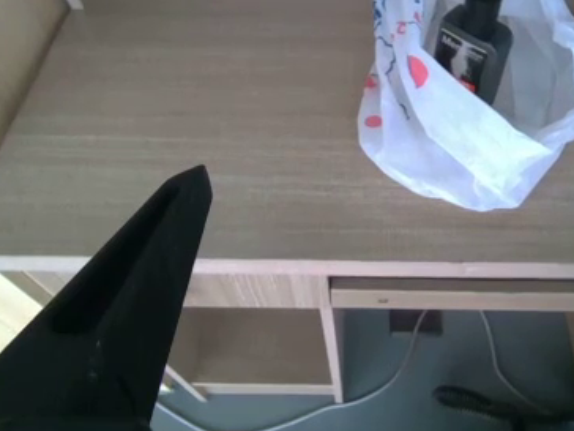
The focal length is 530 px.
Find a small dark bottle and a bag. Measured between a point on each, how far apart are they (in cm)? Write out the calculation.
Small dark bottle: pixel (475, 37), depth ~ 44.0 cm
Bag: pixel (467, 152), depth ~ 41.1 cm
Difference in the image plane ~ 10.0 cm
Depth difference = 44.0 - 41.1 = 2.9 cm
Distance = sqrt(difference in the image plane**2 + depth difference**2) = sqrt(10.0**2 + 2.9**2) = 10.4 cm
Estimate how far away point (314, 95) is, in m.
0.53
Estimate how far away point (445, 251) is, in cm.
43.1
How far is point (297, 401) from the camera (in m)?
1.02
